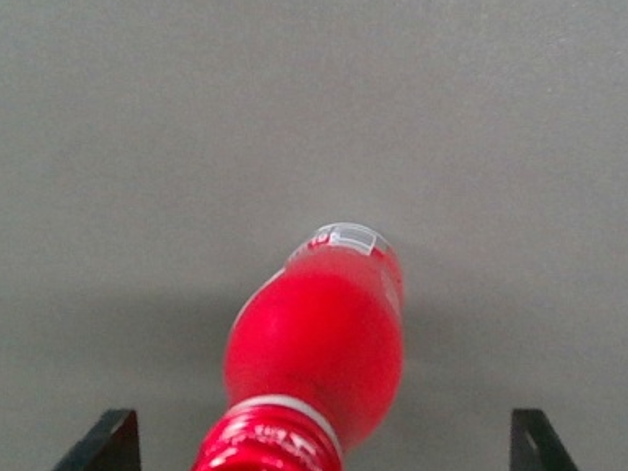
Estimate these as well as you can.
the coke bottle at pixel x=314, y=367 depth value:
13.5 cm.
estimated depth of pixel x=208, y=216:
29.4 cm.
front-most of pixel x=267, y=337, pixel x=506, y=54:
Pixel x=267, y=337.
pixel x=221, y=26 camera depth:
28.0 cm.
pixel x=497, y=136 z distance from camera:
27.4 cm.
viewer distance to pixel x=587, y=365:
28.5 cm.
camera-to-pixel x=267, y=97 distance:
28.3 cm.
